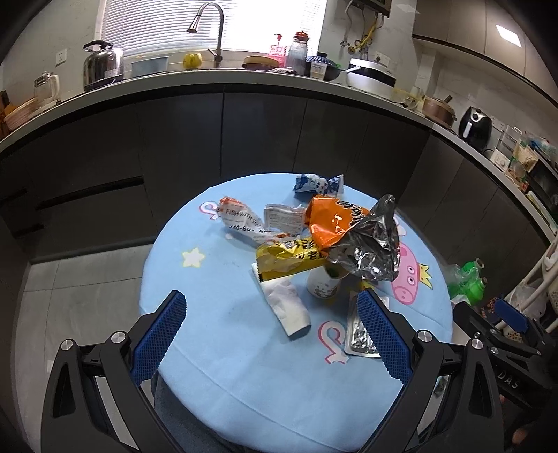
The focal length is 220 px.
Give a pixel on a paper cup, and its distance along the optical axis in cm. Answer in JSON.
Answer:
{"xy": [323, 284], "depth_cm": 26.5}

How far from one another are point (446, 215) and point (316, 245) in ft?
4.70

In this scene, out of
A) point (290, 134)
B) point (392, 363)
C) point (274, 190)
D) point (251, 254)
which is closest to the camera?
point (392, 363)

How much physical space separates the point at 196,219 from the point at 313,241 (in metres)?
0.23

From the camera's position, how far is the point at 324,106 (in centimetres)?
78.5

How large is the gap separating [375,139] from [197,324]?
118.1 cm

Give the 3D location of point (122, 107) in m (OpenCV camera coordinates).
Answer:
(-0.527, -0.445, 0.508)

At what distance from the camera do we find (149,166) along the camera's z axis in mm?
714

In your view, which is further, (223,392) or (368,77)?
(368,77)

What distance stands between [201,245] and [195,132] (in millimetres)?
572

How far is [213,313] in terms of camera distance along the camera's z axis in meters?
0.25

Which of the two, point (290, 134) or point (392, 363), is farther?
point (290, 134)

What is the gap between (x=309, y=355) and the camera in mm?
230

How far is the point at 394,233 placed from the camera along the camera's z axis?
21.0 centimetres

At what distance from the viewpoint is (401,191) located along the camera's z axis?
1426mm

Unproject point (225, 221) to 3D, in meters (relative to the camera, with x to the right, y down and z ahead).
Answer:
(-0.078, -0.022, 0.341)

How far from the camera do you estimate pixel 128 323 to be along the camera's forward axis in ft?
2.29

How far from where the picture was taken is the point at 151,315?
0.08 m
